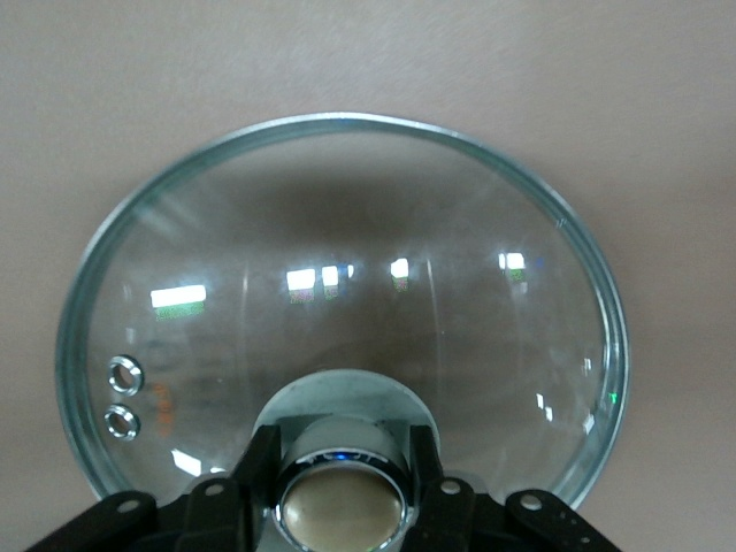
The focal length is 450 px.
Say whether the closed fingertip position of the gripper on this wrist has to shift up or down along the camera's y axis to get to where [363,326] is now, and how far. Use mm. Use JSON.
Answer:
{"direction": "up", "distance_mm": 45}

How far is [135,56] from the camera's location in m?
0.153

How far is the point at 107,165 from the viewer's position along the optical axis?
0.535ft

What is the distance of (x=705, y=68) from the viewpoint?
0.536ft

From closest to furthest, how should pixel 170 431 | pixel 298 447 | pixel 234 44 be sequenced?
pixel 298 447
pixel 234 44
pixel 170 431

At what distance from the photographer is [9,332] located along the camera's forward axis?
181mm

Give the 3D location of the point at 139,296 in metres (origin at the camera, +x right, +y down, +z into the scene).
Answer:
(-0.089, 0.006, 0.170)

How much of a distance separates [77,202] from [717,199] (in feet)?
0.824

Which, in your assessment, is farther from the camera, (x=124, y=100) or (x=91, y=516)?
(x=124, y=100)

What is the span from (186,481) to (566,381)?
17.1cm

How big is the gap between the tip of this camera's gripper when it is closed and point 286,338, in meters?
0.047

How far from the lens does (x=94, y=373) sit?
0.178 metres

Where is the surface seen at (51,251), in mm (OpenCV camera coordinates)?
(-124, -12, 172)

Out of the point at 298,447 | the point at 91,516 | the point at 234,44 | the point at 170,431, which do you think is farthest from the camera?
the point at 170,431

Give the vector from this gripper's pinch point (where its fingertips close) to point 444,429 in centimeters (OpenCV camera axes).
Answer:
(4.2, 0.2, 2.9)

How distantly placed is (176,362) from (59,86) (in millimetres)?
108

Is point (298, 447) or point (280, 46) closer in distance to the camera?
point (298, 447)

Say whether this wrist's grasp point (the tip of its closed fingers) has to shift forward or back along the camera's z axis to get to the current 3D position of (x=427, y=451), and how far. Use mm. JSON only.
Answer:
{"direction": "back", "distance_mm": 26}

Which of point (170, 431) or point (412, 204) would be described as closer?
point (412, 204)

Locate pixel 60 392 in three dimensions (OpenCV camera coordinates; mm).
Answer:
(-126, 45, 179)

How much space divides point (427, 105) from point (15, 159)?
0.496ft

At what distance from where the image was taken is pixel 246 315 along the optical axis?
0.565 feet

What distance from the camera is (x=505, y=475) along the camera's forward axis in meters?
0.204

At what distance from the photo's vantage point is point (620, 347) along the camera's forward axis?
0.189 meters

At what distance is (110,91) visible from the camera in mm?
156

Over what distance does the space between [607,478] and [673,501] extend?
0.040 m

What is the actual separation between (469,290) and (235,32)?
0.410 ft
